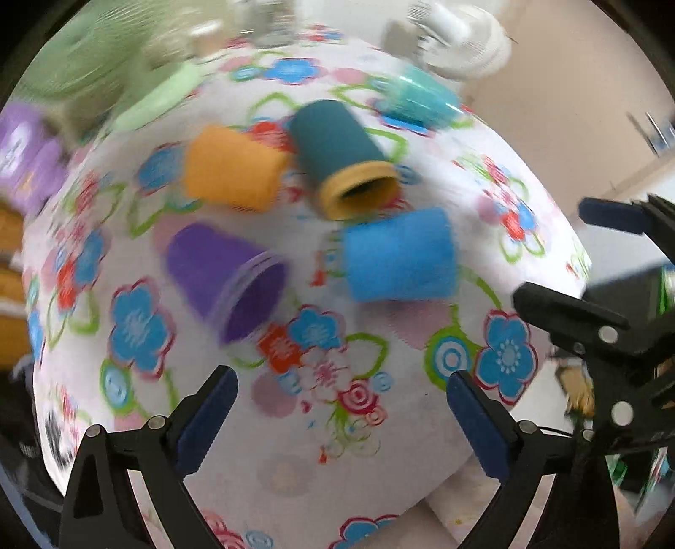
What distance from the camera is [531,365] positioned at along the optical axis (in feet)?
0.682

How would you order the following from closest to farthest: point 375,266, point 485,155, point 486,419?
point 486,419
point 375,266
point 485,155

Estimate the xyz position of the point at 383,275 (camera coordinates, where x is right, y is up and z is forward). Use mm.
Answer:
(27, 12, 157)

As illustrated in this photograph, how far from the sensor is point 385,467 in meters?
0.181

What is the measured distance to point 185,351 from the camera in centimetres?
18.5

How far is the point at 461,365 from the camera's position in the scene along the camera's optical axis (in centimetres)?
20.3

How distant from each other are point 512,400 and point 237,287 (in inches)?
10.23

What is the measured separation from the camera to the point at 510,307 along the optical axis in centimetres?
21.7

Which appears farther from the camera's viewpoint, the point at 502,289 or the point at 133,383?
the point at 502,289

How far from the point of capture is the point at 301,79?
0.255 metres

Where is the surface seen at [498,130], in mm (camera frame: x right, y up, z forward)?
(775, 801, 899)

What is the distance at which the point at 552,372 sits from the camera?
3.014ft

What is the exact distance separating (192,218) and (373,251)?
6.79 inches

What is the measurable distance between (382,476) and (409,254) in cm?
18.1

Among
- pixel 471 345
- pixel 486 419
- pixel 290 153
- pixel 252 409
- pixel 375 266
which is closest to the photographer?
pixel 486 419

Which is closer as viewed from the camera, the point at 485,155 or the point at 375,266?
the point at 375,266

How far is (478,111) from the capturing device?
91.0 cm

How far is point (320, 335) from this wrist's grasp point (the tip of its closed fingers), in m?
0.069

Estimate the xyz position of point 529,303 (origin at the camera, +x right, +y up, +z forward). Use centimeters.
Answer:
(7.5, -0.4, 8.3)

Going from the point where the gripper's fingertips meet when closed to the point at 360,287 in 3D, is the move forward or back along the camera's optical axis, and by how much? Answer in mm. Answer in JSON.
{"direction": "forward", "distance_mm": 32}

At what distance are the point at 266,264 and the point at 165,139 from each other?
259 mm

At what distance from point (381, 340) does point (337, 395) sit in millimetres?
56

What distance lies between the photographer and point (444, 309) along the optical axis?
211mm

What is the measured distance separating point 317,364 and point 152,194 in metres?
0.243

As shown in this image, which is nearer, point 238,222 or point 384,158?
point 384,158

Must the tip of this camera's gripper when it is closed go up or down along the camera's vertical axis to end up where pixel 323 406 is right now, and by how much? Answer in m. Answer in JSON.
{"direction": "down", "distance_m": 0.052}

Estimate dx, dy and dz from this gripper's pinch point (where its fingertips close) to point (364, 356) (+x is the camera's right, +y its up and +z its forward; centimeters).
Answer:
(1.9, -1.4, 6.7)
